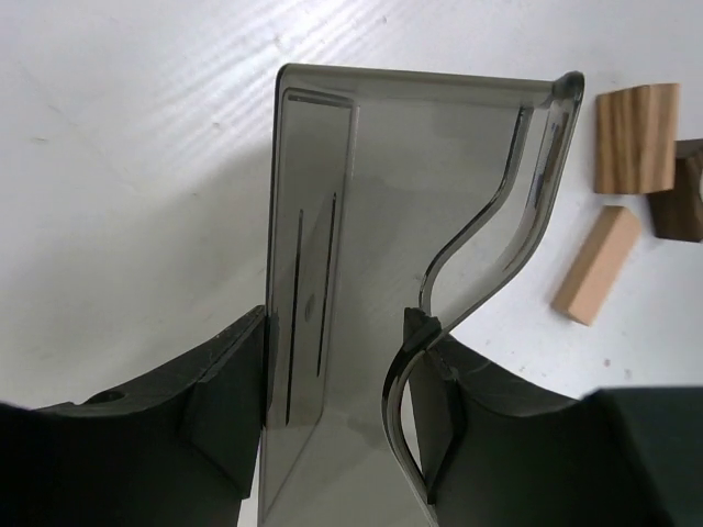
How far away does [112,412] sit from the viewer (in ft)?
0.20

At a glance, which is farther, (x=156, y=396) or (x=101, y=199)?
(x=101, y=199)

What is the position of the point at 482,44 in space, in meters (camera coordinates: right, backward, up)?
(0.067, -0.222, 0.117)

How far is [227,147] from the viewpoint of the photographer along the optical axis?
0.603 ft

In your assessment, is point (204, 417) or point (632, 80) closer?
point (204, 417)

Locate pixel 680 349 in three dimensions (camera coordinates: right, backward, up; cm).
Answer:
(25.8, -33.6, -6.3)

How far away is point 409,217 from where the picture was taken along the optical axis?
0.15 metres

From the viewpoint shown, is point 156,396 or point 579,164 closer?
point 156,396

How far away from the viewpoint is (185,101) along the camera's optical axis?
0.572 feet

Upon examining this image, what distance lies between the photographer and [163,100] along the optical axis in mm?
171

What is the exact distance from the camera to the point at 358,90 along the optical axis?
0.12m

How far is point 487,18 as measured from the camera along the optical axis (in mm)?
220

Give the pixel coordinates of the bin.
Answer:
(406,165)

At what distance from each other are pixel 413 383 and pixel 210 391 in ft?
0.18

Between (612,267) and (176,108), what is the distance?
0.26 metres

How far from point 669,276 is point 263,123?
0.31 m

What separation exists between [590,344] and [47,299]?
12.32 inches

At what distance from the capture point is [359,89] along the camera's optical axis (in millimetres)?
121
